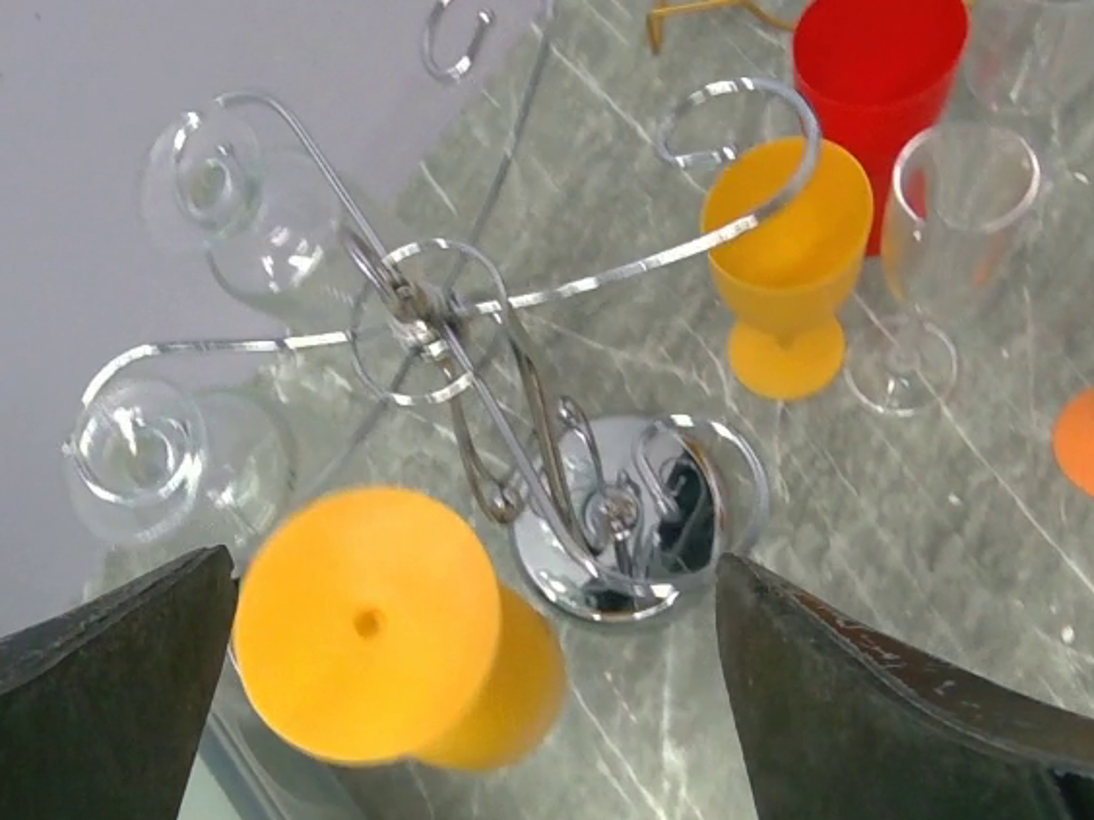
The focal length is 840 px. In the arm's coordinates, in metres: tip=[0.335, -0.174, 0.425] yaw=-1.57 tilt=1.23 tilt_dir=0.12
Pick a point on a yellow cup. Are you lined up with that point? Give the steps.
Yellow cup: pixel (782, 252)
Where the gripper would land if it went straight down: (696, 702)
Offset right in the picture ≈ 0.074 m
Offset up in the picture ≈ 0.250 m
Picture right, in the arm's axes = (cos(yaw), sin(yaw)) = (cos(-1.57), sin(-1.57)) = (0.001, -1.000)
Picture up, in the arm's axes = (-sin(yaw), cos(yaw)) = (1.000, 0.001)
Move = offset right * picture right + offset up * picture up = 0.074 * (0.001, -1.000) + 0.250 * (1.000, 0.001) = (0.250, -0.074) m
Target = tip + move = (0.335, -0.174) + (0.250, -0.074) = (0.585, -0.248) m
Length of the move = sqrt(0.250^2 + (-0.074)^2) = 0.261 m
Lined up (within 0.02 m)? 0.261 >= 0.02, so no
